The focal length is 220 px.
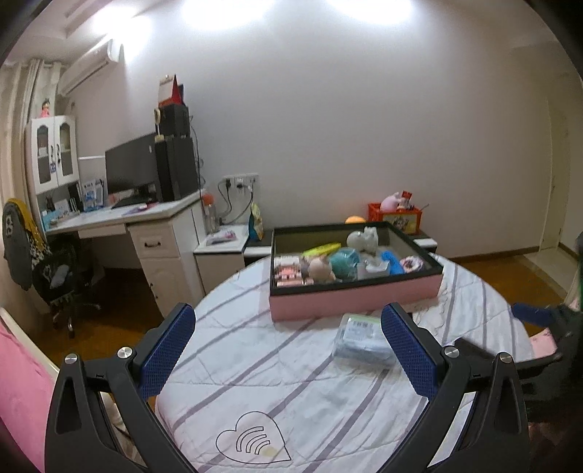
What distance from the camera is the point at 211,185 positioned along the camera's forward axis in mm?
1444

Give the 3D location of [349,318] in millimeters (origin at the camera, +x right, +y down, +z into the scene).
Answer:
(79, 98, 260)

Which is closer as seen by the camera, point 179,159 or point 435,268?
point 435,268

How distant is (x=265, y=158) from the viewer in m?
1.37

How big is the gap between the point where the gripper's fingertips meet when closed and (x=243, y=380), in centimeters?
15.5

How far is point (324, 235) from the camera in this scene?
1.653 feet

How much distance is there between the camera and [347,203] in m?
1.46

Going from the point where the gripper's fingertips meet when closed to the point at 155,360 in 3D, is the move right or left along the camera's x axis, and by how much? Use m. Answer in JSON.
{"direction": "left", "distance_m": 0.049}

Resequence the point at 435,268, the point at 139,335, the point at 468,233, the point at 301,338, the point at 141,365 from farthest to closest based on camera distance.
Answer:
the point at 468,233 > the point at 139,335 > the point at 435,268 > the point at 301,338 > the point at 141,365

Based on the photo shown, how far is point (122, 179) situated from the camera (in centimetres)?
126.9

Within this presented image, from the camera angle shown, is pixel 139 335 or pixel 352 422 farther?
pixel 139 335

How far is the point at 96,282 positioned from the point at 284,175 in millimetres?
2088

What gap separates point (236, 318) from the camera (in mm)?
314

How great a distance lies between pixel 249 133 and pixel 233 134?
0.357 ft

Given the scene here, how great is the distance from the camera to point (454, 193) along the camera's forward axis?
4.541ft

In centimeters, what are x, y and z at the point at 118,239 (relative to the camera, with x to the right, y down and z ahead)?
(-158.6, -0.3, 169.1)

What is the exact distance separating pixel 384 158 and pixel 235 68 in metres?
1.17

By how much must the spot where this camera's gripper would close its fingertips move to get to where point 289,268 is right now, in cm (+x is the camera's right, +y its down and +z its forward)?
(0.5, 1.1, 22.5)

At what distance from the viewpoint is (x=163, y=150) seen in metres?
1.03

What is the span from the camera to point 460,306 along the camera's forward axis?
0.890ft

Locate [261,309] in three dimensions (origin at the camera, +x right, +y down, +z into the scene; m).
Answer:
(-0.039, 0.108, 0.333)

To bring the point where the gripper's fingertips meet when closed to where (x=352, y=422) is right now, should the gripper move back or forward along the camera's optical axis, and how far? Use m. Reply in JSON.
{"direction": "forward", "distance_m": 0.023}

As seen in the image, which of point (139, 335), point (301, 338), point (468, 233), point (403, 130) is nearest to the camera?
point (301, 338)

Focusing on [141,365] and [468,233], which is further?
[468,233]

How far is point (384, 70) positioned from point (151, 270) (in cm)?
195.3

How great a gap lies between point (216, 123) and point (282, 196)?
2.198ft

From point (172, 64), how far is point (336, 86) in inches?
46.55
